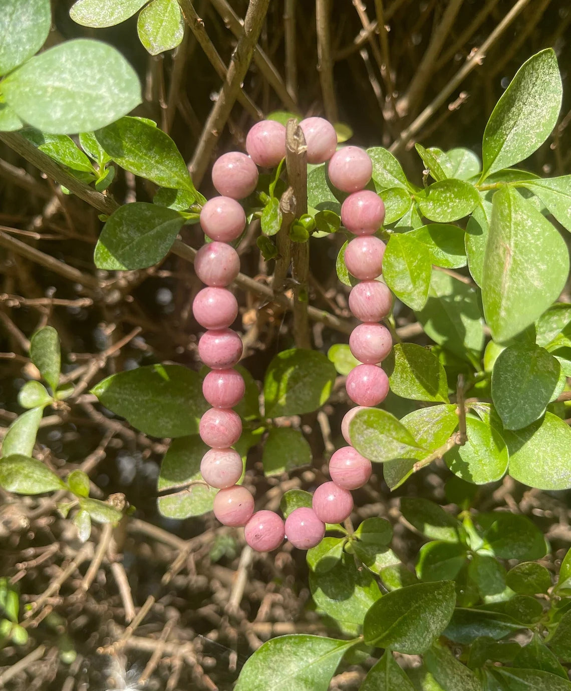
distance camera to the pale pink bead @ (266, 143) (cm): 12
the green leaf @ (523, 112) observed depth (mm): 126
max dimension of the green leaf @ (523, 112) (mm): 25
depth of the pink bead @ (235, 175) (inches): 5
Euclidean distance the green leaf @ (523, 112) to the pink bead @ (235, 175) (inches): 2
